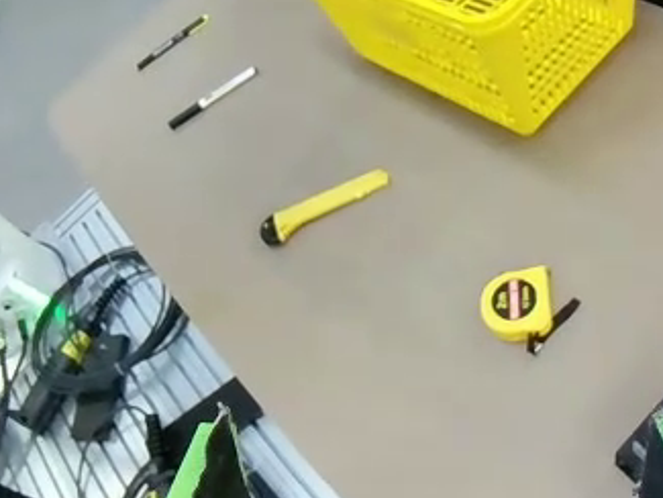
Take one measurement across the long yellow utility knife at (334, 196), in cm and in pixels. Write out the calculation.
Real size ~ 14.3 cm
Edges: (262, 237), (383, 170)
Apparent size = sqrt((383 - 262)**2 + (237 - 170)**2) = 138 px
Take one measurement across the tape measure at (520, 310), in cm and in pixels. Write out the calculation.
Real size ~ 6.3 cm
Edges: (496, 335), (549, 281)
Apparent size = sqrt((549 - 496)**2 + (335 - 281)**2) = 76 px
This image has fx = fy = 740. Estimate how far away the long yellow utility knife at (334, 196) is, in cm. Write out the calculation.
Depth = focal length * real size / apparent size = 740 * 14.3 / 138 = 76.7 cm
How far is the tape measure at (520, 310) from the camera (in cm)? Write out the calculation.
Depth = focal length * real size / apparent size = 740 * 6.3 / 76 = 61.3 cm
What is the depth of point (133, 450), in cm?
82.8
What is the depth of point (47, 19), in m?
3.351
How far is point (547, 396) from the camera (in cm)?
57.4
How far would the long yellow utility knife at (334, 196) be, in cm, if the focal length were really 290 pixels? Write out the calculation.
Depth = focal length * real size / apparent size = 290 * 14.3 / 138 = 30.1 cm
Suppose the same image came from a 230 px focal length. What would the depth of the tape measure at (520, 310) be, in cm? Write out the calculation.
Depth = focal length * real size / apparent size = 230 * 6.3 / 76 = 19.1 cm
